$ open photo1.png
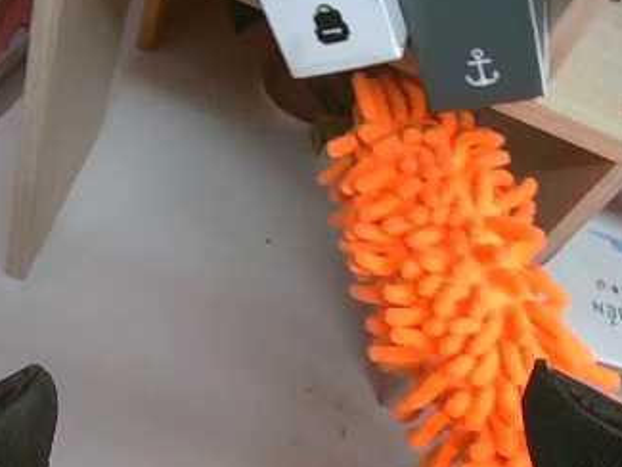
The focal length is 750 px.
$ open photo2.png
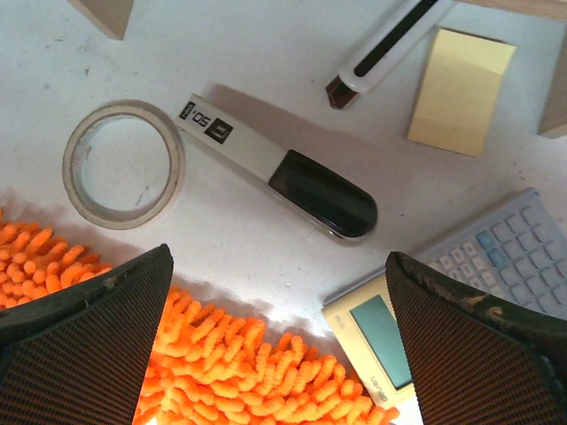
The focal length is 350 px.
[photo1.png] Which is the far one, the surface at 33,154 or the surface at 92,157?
The surface at 92,157.

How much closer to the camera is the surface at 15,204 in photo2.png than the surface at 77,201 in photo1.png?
9.3 in.

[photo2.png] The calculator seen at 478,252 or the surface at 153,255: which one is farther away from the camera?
The calculator seen at 478,252.

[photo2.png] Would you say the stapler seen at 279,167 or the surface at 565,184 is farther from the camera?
The surface at 565,184.

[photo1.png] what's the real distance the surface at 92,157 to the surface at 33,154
Around 6.4 in.

